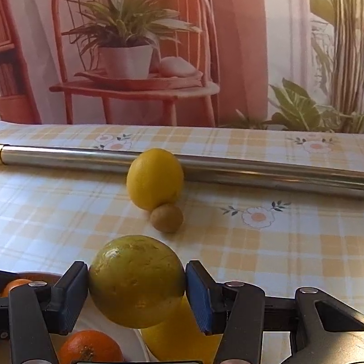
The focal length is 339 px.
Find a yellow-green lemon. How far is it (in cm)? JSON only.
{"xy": [136, 292], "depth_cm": 12.8}
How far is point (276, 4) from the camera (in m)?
0.55
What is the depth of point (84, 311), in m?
0.23
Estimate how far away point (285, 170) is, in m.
0.31
